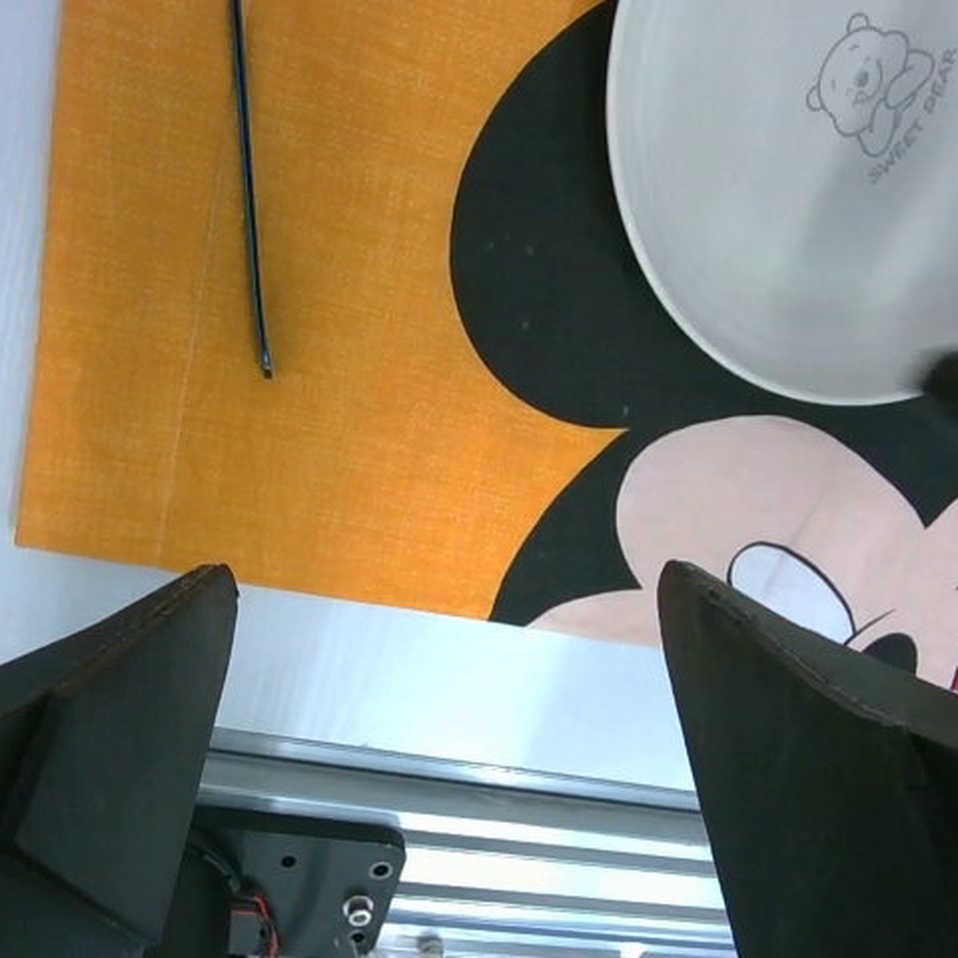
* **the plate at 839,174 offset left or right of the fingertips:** right 0.13 metres
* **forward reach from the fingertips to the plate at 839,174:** 0.16 metres
